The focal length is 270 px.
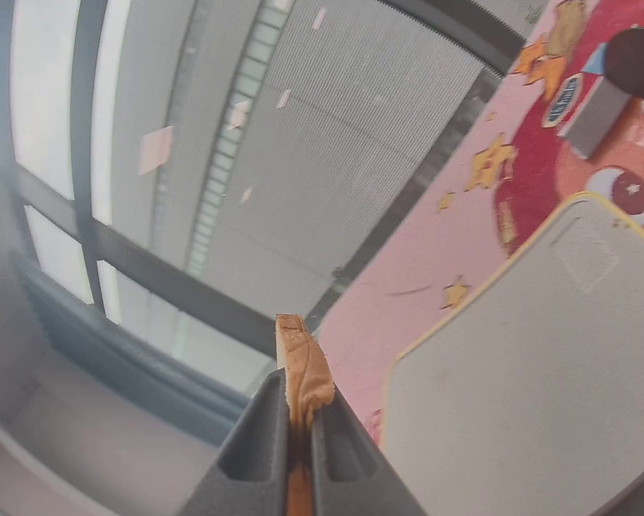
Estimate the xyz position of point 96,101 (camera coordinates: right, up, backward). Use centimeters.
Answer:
(-94.0, 64.1, -81.7)

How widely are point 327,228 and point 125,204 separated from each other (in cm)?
99.2

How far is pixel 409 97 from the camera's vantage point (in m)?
0.691

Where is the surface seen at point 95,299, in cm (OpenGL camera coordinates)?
(-159.6, -32.8, -158.8)

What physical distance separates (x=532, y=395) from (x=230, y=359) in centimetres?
178.9

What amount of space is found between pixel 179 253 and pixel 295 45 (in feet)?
3.434

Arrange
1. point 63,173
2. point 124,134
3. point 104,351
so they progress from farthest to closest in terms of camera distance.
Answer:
1. point 104,351
2. point 63,173
3. point 124,134

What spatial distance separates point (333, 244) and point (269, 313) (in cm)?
56.7

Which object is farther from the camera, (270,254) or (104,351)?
(104,351)

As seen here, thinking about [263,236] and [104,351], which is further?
[104,351]

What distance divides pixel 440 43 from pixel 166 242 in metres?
1.352

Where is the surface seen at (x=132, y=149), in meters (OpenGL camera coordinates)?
(-0.786, 0.443, -0.934)

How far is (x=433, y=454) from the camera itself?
0.578 feet

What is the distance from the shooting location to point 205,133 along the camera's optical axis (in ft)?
2.802

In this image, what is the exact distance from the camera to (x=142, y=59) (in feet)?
2.317

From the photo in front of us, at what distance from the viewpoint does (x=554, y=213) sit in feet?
0.572

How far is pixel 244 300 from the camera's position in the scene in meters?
1.358

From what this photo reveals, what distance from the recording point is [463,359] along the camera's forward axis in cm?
20.4

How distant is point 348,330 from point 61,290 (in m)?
2.076

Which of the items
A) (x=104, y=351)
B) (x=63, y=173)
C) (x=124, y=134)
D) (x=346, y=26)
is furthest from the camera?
(x=104, y=351)

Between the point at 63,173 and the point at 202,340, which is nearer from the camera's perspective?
the point at 63,173

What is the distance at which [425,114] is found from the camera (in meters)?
0.713

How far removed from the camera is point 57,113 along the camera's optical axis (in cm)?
86.0
